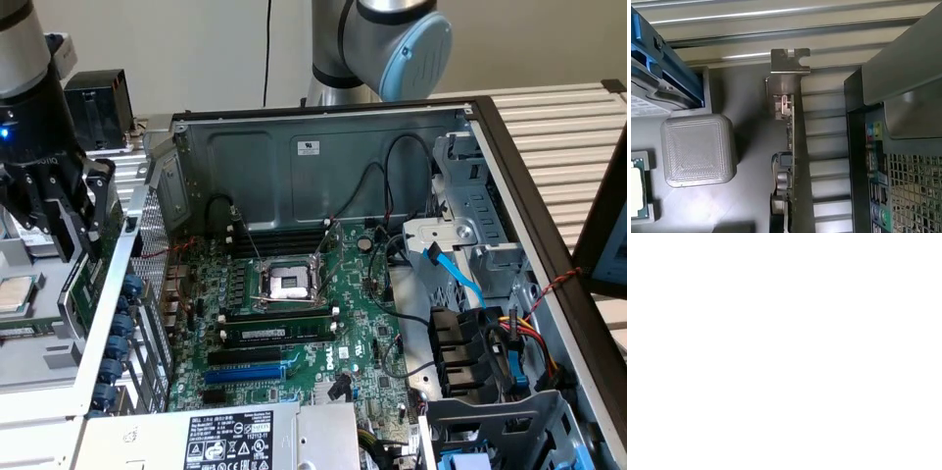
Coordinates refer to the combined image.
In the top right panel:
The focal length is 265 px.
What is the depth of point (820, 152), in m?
0.25
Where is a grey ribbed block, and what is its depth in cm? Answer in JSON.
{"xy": [698, 149], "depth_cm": 10.9}
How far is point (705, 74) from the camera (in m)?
0.21
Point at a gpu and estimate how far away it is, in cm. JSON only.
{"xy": [782, 184], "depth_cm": 16.5}
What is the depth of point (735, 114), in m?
0.25
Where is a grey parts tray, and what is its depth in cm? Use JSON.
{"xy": [750, 117], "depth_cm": 24.9}
